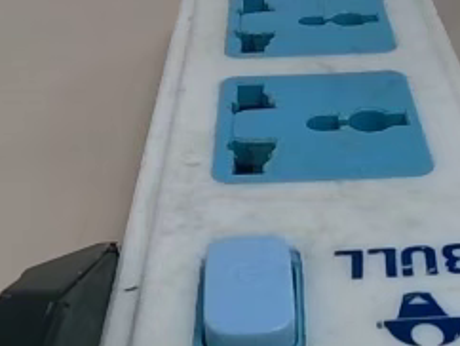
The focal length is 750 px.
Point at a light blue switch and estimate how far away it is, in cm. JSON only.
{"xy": [248, 299], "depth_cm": 8.5}
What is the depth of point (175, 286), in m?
0.093
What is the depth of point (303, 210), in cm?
10.4
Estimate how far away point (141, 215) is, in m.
0.108
